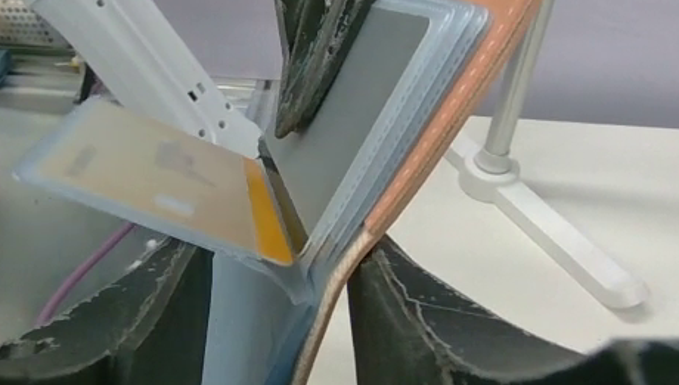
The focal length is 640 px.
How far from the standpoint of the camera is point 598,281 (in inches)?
22.54

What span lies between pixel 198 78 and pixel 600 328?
38.9cm

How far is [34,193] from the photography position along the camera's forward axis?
2.115 ft

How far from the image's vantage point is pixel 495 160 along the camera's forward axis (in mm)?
646

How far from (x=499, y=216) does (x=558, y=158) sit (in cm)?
11.8

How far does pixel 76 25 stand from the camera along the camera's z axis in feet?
1.31

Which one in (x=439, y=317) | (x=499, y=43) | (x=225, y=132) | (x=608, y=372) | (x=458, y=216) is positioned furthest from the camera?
(x=458, y=216)

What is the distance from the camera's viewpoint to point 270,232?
14.0 cm

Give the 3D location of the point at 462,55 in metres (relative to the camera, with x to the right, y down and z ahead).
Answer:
(0.022, -0.025, 0.115)

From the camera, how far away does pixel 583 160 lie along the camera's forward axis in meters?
0.71

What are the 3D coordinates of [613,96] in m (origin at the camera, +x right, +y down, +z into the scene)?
(0.320, -0.114, 0.772)

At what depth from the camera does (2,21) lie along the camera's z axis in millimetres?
788

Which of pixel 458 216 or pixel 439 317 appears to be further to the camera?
pixel 458 216

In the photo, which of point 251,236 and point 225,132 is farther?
point 225,132

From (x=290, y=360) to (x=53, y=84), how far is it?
2.467 feet

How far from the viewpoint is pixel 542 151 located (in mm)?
718

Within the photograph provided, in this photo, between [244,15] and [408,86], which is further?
[244,15]

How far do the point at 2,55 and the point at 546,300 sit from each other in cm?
69.7

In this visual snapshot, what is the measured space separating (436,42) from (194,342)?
69 mm

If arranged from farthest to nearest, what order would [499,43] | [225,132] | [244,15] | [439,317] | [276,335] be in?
[244,15]
[225,132]
[276,335]
[499,43]
[439,317]

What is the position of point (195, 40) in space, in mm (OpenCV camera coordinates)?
(-178, -188, 766)

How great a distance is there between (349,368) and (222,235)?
16.58 inches

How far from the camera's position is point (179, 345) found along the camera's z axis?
98mm
